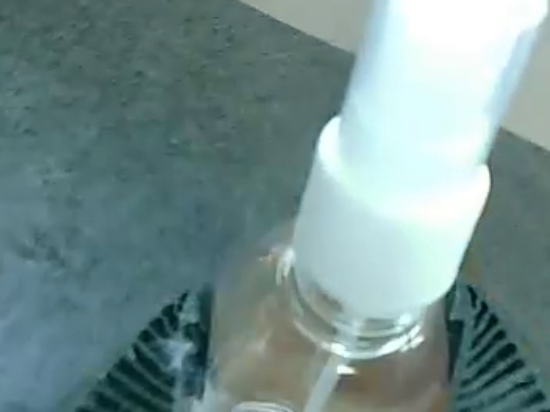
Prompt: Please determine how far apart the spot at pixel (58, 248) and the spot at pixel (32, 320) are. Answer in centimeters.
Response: 3.5

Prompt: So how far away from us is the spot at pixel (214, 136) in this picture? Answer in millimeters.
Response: 369

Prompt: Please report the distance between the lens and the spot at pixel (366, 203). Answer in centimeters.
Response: 9.8

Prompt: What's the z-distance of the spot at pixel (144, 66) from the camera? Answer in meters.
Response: 0.399

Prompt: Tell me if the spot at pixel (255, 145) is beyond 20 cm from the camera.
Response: Yes

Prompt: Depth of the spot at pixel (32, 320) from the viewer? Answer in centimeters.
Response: 30.0

